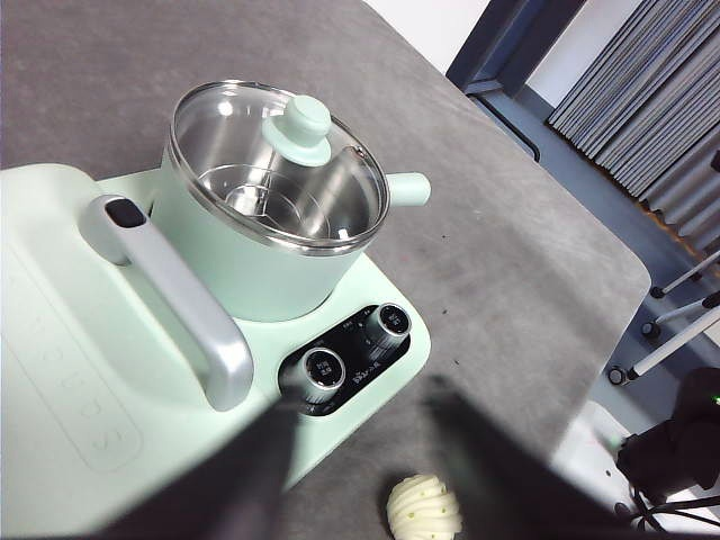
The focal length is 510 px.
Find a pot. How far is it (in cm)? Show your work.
Position in the image: (288, 244)
Endpoints: (183, 97), (349, 267)
Span in the image = √((349 - 183)² + (267 - 97)²) = 238 px
Physical span ≈ 15.8 cm
Depth = focal length · physical span / span in the image = 510 · 15.8 / 238 = 33.9 cm
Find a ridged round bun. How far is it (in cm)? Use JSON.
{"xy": [423, 512], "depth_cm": 36.2}
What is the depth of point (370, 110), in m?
0.767
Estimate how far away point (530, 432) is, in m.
0.504
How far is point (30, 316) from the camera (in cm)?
26.7
